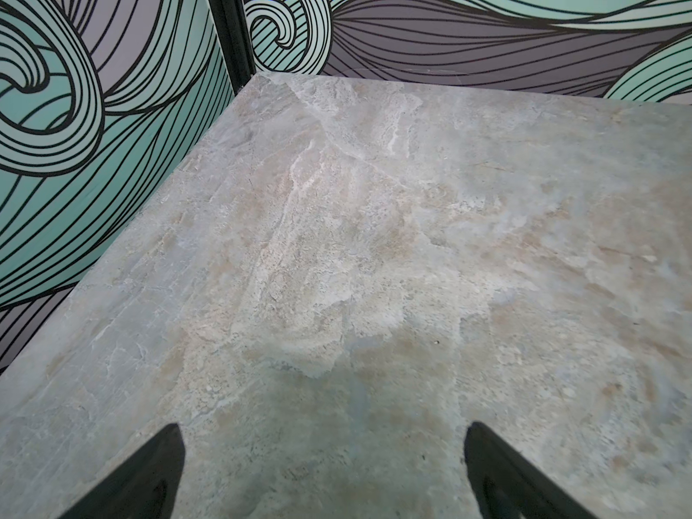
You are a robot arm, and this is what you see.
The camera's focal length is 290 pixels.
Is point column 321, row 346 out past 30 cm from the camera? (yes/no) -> No
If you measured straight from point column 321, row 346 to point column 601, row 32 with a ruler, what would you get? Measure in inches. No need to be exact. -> 16 in
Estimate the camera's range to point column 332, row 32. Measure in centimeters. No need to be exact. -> 37 cm
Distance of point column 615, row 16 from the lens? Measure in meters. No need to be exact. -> 0.32 m
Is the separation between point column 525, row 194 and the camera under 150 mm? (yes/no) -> No
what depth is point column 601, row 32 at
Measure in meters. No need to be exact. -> 0.33 m
